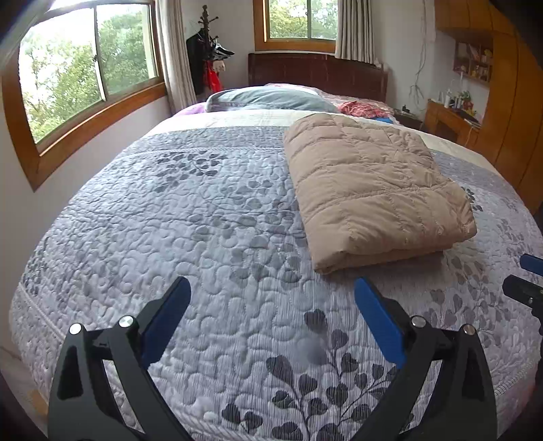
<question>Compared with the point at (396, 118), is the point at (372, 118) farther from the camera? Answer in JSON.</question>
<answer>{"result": false}</answer>
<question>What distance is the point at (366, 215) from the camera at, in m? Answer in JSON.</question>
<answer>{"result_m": 0.191}</answer>
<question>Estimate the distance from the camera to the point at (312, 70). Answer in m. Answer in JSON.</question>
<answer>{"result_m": 2.025}</answer>
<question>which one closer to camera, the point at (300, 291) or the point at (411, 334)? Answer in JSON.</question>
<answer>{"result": "point at (411, 334)"}</answer>
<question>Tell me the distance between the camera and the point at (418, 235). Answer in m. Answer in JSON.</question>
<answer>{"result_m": 0.179}</answer>
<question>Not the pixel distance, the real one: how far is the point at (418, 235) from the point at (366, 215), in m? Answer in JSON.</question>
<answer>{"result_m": 0.064}</answer>
